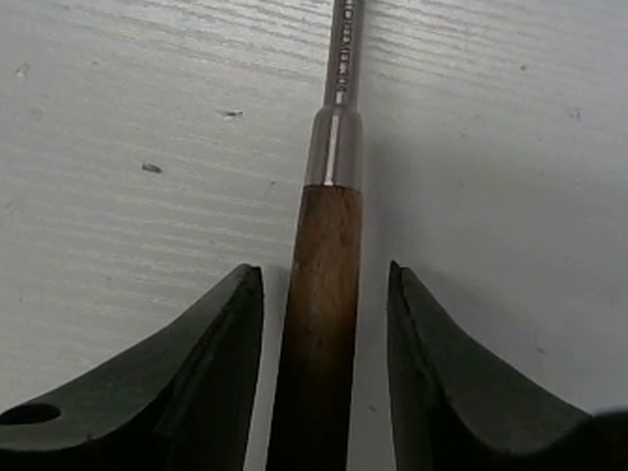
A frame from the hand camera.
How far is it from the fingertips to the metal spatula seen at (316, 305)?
12 mm

